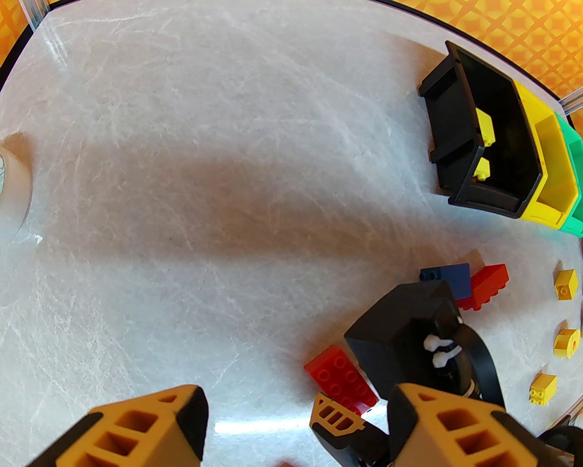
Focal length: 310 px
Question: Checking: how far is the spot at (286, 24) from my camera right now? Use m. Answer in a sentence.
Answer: The z-distance from the camera to the spot at (286, 24) is 0.286 m.

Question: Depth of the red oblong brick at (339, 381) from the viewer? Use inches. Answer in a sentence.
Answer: The red oblong brick at (339, 381) is at a depth of 8.6 in.

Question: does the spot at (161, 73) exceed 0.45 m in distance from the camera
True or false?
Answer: False

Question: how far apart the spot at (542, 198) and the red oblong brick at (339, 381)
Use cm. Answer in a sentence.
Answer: The segment joining the spot at (542, 198) and the red oblong brick at (339, 381) has a length of 39.2 cm.

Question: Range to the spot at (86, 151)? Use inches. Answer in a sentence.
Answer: The depth of the spot at (86, 151) is 8.7 in.

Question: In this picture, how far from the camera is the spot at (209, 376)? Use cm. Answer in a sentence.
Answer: The distance from the camera to the spot at (209, 376) is 22.0 cm.

